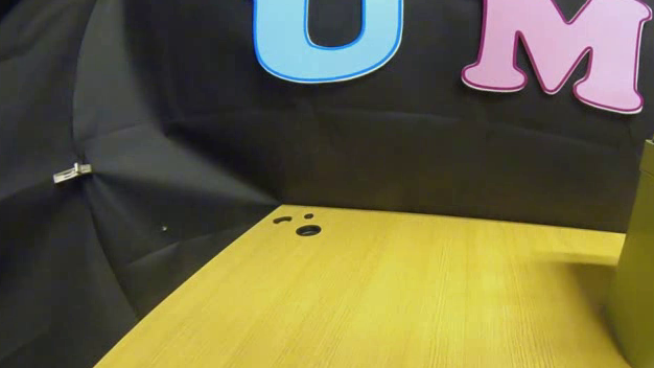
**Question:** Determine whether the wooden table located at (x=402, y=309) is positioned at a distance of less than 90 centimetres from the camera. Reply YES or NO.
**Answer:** YES

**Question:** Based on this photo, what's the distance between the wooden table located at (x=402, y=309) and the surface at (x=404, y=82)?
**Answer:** about 45 centimetres

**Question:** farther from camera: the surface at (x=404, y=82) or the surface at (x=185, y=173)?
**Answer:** the surface at (x=185, y=173)

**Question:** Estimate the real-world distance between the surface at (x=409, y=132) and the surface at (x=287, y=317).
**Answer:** about 44 centimetres

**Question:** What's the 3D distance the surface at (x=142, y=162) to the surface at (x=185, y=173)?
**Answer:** about 12 centimetres

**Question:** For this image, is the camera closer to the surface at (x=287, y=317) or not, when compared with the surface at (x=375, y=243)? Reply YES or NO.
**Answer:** YES

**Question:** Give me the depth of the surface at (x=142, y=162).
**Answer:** about 72 centimetres

